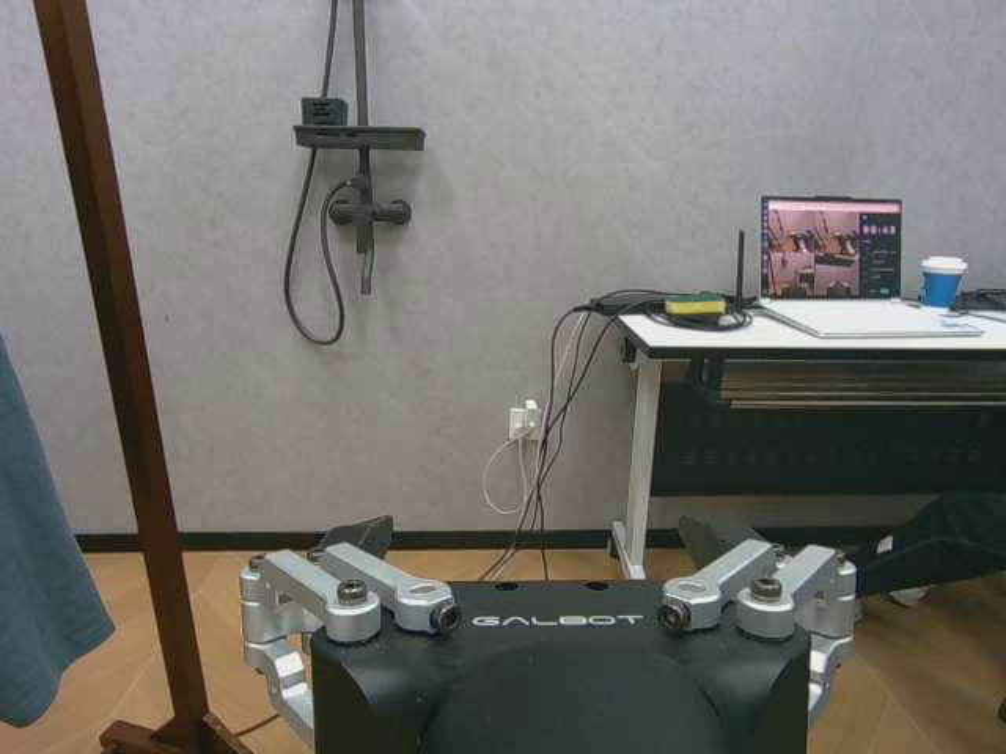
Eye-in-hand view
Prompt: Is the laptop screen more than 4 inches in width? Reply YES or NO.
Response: YES

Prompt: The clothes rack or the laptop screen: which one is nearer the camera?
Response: the clothes rack

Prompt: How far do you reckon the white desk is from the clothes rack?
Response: 37.7 inches

